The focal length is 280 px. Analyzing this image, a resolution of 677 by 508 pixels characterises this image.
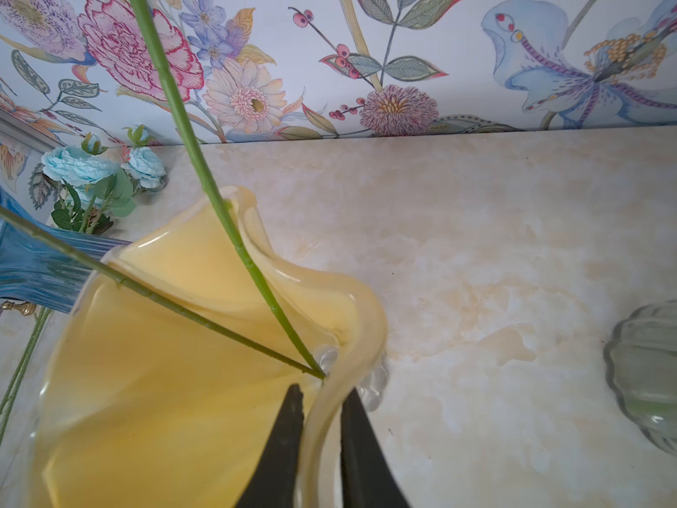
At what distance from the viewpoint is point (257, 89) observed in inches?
13.24

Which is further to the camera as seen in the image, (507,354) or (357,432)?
(507,354)

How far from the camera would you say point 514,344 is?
0.266 metres

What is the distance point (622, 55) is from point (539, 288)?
188 millimetres

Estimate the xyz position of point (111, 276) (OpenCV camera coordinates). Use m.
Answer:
(-0.100, 0.009, 0.119)

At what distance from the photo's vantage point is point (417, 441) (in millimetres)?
266

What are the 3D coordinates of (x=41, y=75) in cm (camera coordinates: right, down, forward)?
(-43.3, -24.2, 37.4)

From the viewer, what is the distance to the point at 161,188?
0.459 metres

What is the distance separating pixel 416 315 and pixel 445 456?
0.370 feet

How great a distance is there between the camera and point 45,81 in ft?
1.264

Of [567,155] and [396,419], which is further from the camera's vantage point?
[567,155]

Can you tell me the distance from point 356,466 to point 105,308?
4.95 inches

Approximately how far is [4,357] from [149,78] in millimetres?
518

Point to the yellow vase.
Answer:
(169, 352)

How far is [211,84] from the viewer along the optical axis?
340 millimetres

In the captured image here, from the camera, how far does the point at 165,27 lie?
277 mm

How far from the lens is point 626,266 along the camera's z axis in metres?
0.261

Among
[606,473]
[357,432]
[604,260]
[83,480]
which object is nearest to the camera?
[357,432]
